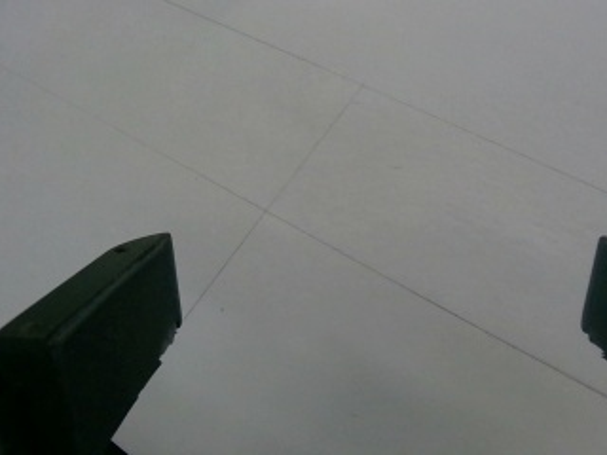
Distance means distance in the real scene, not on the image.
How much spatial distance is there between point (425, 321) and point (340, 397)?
0.153 feet

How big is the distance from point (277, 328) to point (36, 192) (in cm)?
13.8

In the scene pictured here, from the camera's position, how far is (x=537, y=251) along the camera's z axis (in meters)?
0.178

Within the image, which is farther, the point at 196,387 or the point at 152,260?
the point at 196,387

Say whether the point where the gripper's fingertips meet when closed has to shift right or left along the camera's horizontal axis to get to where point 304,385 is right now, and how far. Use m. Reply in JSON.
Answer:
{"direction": "left", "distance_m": 0.018}

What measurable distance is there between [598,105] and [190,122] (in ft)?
0.725

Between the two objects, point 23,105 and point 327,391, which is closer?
point 327,391

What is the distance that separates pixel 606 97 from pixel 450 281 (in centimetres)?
14.5

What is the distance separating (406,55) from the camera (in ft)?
0.768

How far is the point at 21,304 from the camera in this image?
18.6cm

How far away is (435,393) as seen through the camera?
6.19 inches

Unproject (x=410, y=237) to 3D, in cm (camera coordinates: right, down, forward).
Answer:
(5.0, 0.5, 18.6)

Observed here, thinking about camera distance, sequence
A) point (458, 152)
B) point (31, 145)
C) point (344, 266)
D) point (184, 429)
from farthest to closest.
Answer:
point (31, 145) > point (458, 152) > point (344, 266) > point (184, 429)

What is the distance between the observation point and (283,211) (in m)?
0.197

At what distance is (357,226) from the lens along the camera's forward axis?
0.625ft

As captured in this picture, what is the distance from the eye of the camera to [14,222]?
0.204 m

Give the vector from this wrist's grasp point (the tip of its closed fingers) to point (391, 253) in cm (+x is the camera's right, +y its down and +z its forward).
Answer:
(2.1, 0.5, 7.2)

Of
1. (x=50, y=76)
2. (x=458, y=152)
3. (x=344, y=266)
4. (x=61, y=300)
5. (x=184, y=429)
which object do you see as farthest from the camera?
(x=50, y=76)

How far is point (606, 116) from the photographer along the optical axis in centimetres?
20.7

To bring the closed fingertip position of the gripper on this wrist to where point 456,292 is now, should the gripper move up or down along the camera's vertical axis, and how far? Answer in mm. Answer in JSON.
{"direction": "down", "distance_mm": 22}

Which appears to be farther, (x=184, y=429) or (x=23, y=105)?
(x=23, y=105)

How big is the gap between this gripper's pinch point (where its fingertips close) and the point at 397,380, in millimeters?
75

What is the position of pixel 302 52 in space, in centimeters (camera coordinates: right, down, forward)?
(0.0, -10.2, 24.1)

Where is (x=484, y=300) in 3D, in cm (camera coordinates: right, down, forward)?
(7.8, 3.1, 17.1)

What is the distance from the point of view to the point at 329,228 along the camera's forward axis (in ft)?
0.627

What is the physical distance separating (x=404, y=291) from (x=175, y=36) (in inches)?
7.92

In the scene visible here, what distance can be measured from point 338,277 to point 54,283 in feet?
0.407
